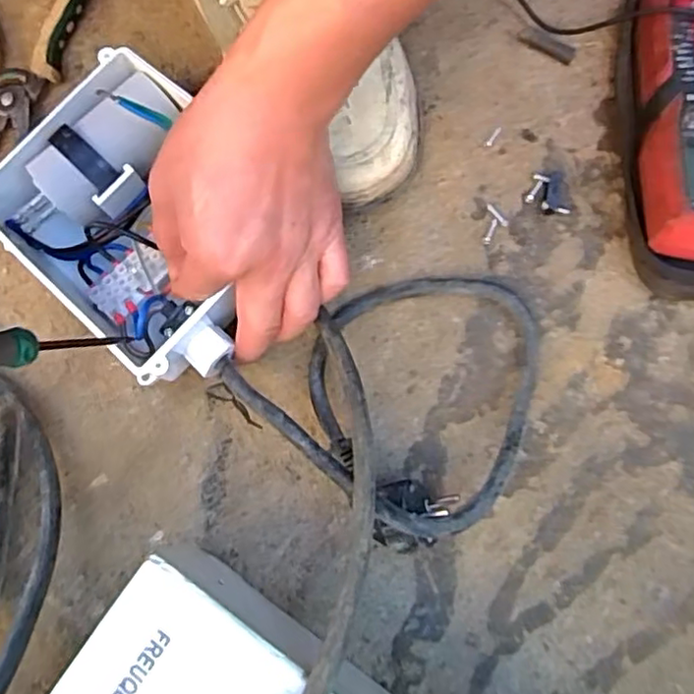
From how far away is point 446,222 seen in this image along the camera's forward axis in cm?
40.1

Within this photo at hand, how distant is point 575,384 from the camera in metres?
0.375

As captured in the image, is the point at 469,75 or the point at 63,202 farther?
the point at 469,75

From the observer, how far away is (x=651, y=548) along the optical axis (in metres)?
0.348

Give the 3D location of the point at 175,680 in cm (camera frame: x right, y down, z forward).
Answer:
(-7.4, 14.3, 27.8)

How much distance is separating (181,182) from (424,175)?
0.578 ft

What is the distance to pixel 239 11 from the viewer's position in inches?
13.34

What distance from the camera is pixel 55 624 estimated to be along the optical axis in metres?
0.355

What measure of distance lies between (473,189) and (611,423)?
0.159m

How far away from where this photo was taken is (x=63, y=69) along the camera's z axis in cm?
42.9

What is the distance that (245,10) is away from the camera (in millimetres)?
338

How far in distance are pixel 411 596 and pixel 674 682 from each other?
0.131 metres

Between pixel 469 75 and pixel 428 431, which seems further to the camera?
pixel 469 75

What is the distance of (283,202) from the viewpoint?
0.298 meters

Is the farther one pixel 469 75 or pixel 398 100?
pixel 469 75

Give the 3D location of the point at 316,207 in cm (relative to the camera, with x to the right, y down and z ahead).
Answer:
(-1.5, -6.8, 31.2)

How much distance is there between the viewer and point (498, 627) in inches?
13.64

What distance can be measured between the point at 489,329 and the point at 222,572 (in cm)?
20.5

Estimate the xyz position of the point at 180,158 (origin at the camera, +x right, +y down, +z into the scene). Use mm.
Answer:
(-76, -86, 288)

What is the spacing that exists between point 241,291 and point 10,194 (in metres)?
0.164

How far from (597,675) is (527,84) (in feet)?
1.131
